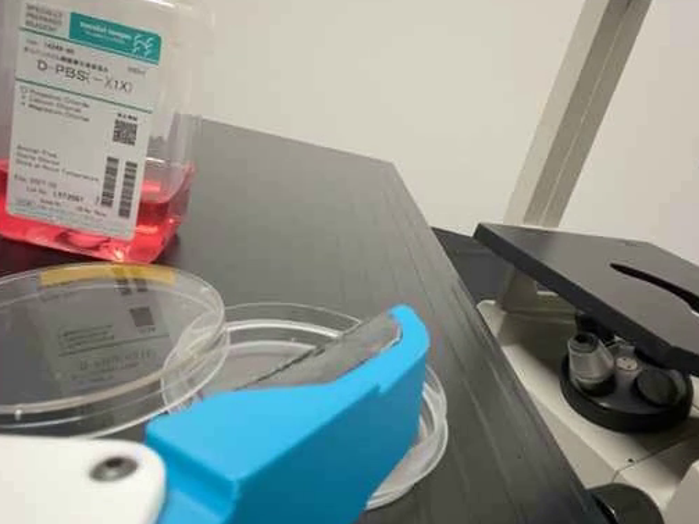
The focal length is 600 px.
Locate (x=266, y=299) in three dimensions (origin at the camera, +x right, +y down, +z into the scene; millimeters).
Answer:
(-39, 18, 283)

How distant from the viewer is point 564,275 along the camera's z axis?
0.355 metres

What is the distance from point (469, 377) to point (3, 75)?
229 mm

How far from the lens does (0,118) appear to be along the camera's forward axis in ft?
0.827

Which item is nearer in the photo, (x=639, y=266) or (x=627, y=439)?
(x=627, y=439)

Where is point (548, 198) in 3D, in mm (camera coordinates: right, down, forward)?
(157, -51, 483)

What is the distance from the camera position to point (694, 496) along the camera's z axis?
0.313 metres

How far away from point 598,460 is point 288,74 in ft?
2.860

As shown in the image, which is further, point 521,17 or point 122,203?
point 521,17

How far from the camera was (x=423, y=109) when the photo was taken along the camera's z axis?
1.077 m

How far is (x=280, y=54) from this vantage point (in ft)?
3.458

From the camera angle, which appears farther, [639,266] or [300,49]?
[300,49]

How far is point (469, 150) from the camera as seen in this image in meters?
1.102

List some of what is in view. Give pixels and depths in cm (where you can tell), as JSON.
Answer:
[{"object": "lid", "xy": [46, 346]}, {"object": "petri dish", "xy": [286, 332], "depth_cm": 25.0}]

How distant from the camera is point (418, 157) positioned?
3.643 feet

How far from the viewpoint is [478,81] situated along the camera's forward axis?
105.7 centimetres

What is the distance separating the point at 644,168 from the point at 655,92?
130 millimetres

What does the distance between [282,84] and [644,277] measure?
802 mm
